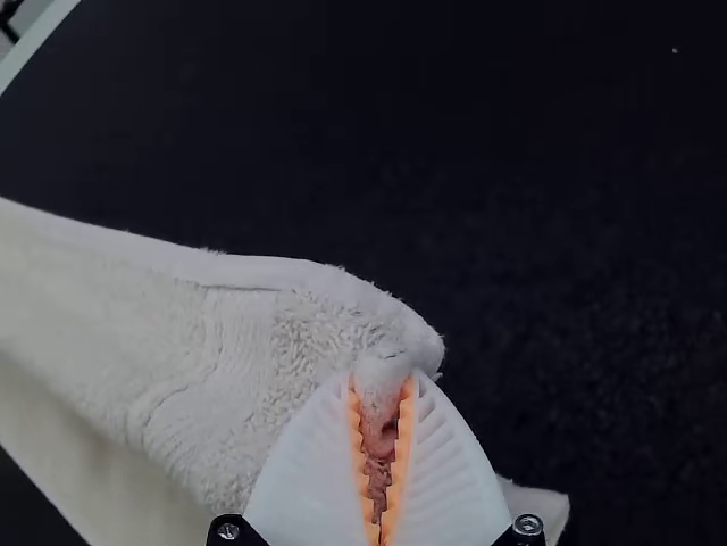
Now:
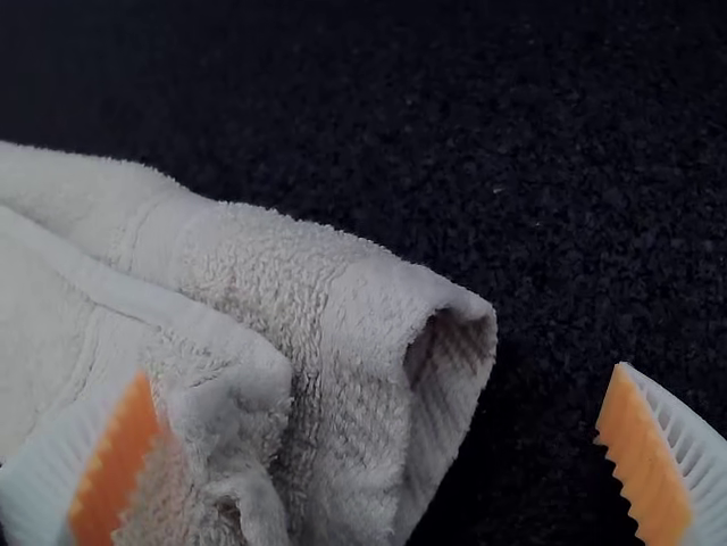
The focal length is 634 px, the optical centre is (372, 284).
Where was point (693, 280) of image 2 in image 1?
out of view
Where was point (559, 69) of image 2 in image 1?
[598, 402]
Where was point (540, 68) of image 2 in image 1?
[585, 400]
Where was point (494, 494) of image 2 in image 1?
out of view
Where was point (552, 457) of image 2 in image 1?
out of view
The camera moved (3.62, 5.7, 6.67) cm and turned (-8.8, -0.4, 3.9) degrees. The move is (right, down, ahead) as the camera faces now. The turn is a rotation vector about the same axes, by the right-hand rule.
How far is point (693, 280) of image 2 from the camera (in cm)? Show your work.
Same point in image 1: out of view, so can't triangulate
Depth ≈ 11.1 cm
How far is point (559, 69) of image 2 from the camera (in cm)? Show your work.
Same point in image 1: (598, 402)
Lens distortion: too large to triangulate
Depth ≈ 14.0 cm
